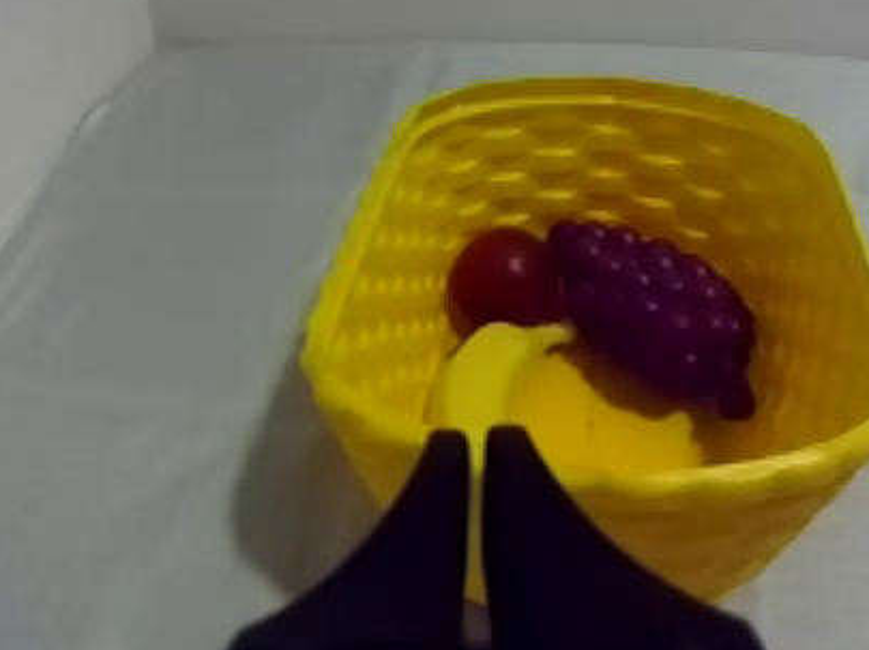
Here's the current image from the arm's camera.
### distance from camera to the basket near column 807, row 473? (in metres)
0.202 metres.

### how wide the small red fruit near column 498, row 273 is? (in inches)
1.9 inches.

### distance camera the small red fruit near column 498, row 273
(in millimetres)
376 millimetres.

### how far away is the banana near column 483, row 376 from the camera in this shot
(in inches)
13.4 inches.

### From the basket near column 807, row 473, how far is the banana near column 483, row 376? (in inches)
6.3 inches.

